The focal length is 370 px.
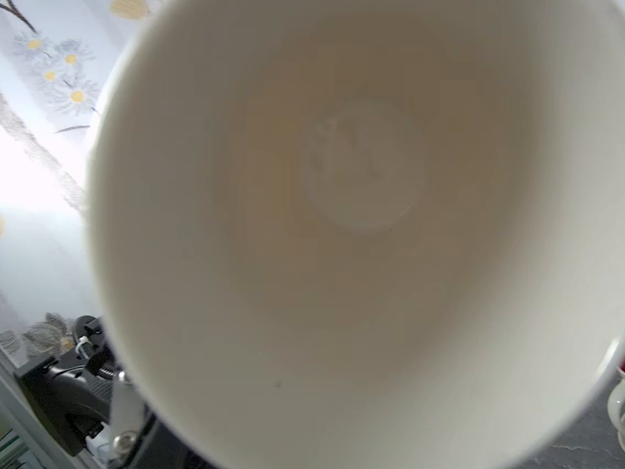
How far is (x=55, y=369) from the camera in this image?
447mm

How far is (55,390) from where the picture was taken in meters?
0.433

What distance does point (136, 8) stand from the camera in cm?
74.3

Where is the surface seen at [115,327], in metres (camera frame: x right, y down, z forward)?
(-0.029, 0.013, 0.068)

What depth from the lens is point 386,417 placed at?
0.239 feet

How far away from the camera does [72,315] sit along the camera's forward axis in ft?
2.421

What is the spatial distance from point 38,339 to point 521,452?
2.714ft

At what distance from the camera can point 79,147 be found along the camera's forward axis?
0.740 metres

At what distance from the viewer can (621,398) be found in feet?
0.987

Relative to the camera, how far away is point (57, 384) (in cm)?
43.2

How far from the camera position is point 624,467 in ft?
1.055

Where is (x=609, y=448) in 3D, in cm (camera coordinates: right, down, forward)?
(30.8, 21.2, 34.4)

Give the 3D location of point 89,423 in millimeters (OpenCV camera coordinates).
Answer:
(-203, 166, 433)

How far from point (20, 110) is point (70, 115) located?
0.068 metres

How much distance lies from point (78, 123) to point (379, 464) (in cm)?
81.3
